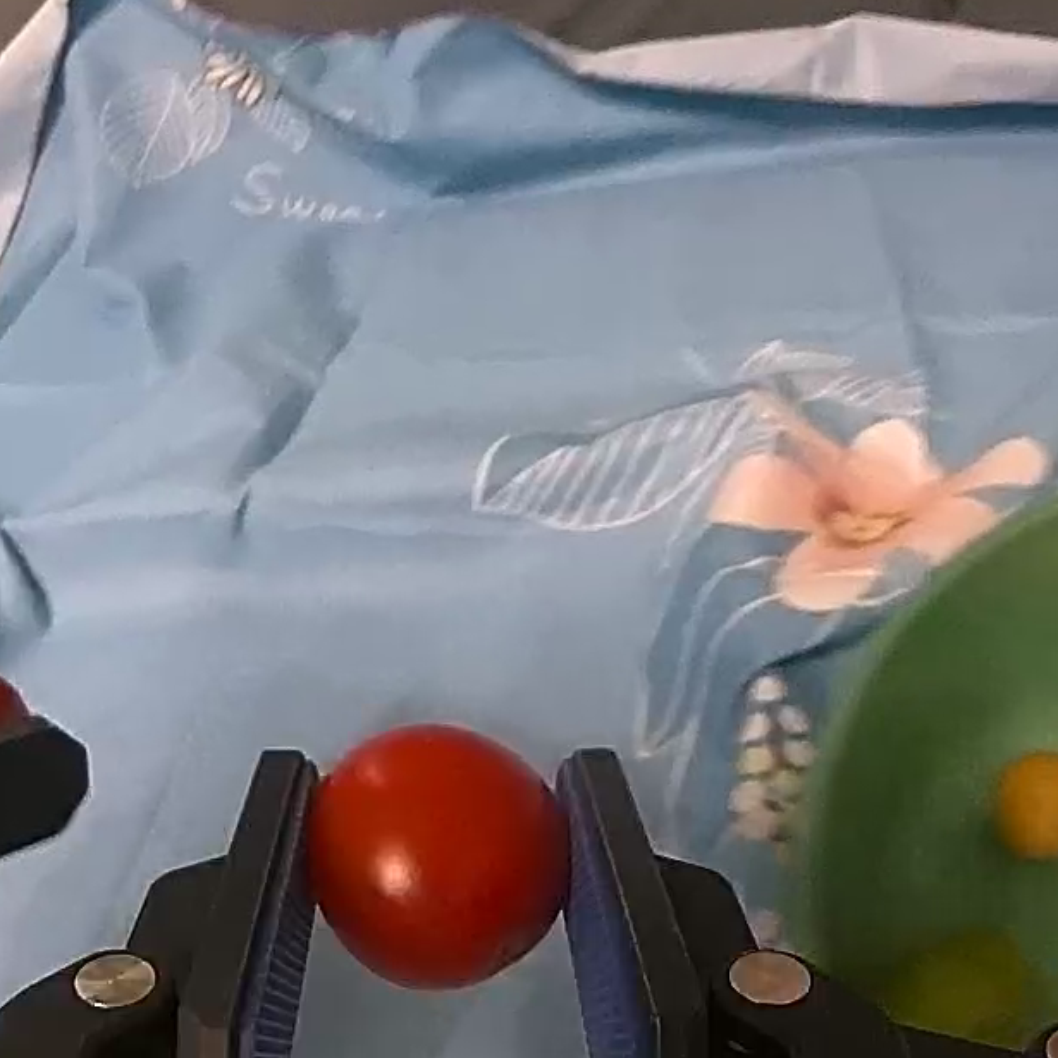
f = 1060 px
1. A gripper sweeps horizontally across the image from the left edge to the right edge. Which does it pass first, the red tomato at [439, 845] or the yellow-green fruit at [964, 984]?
the red tomato
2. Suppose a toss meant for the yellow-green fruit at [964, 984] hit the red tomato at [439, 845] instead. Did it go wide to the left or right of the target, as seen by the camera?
left
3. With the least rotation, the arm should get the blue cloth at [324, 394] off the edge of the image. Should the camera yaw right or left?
right
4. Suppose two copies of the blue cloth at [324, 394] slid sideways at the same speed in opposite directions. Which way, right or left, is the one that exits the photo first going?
left
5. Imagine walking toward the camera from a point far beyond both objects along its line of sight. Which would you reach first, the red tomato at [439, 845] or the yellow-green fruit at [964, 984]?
the yellow-green fruit
